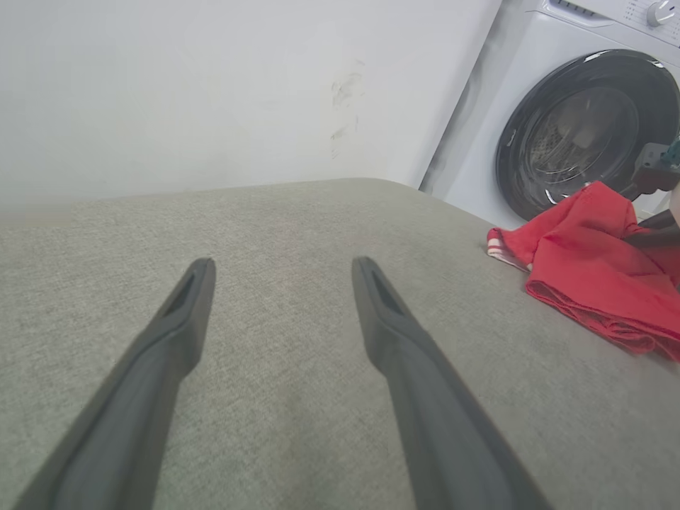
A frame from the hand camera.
farther from camera: the crumpled red shirt at <596, 283> or the washing machine at <588, 134>?
Answer:
washing machine
Can you tell how far the surface at <83, 269> is from the camera, in meters?
Answer:
0.186
In this picture, how far from the camera is the surface at <98, 415>, in meters?
Answer:
0.056
The surface at <350, 433> is how far from the camera, in meters?
Answer:
0.156
Tell me the distance from the camera to the surface at <408, 136>. Report lengths in meters.
Answer:
0.975
When you look at this photo, can you tell me which of the two, the surface at <477, 236> or the surface at <6, 324>, is positioned farther away from the camera that took it?
Answer:
surface at <477, 236>
From the camera, how far is the surface at <146, 41>, in meters?
Answer:
0.393
How far are the washing machine at <588, 134> and the crumpled red shirt at <596, 283> from each other, in meters?
Answer:
0.711
